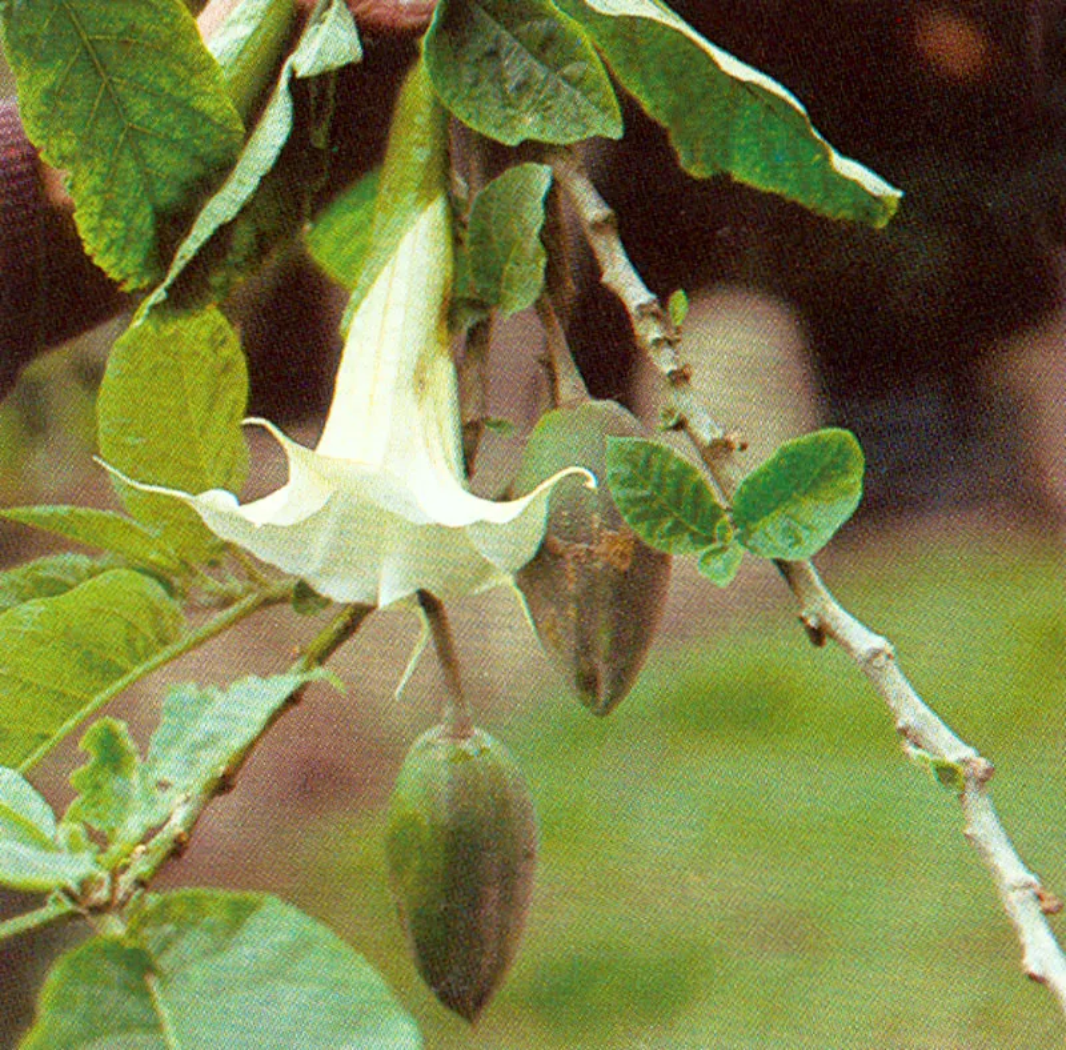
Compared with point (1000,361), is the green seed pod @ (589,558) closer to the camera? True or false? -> True.
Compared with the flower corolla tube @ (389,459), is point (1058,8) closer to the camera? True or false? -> False.
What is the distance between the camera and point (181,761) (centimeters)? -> Approximately 50.1 cm.
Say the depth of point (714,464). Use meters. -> Approximately 0.543 m.
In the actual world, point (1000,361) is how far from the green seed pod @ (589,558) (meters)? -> Approximately 0.238 m.
